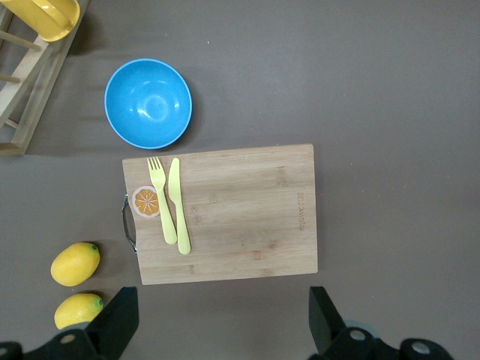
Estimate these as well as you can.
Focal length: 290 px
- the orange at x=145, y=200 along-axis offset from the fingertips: 35 centimetres
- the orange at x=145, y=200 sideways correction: 16 centimetres to the left
